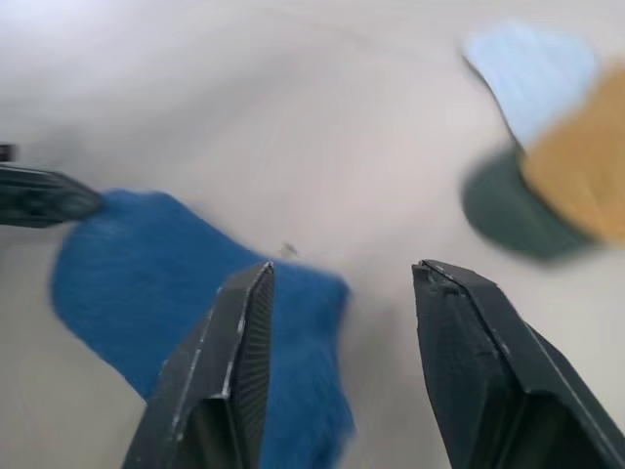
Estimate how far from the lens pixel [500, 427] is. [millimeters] 59 millimeters
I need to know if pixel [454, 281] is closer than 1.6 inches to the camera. No
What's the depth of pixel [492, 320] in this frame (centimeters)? 6.6 centimeters
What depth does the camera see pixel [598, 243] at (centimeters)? 17.5 centimeters
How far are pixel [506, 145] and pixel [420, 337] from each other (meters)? 0.179 meters
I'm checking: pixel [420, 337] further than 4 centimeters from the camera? Yes
